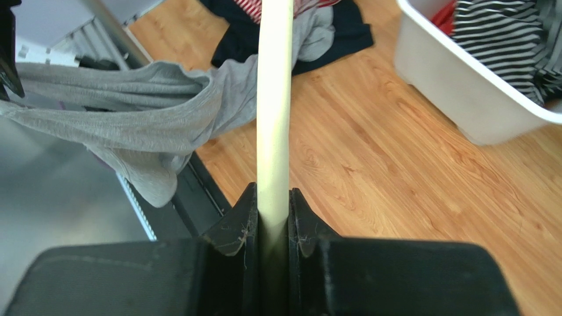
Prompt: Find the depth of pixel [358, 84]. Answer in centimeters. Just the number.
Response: 54.1

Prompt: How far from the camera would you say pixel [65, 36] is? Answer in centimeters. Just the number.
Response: 69.9

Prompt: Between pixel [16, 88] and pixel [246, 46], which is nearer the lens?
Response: pixel [16, 88]

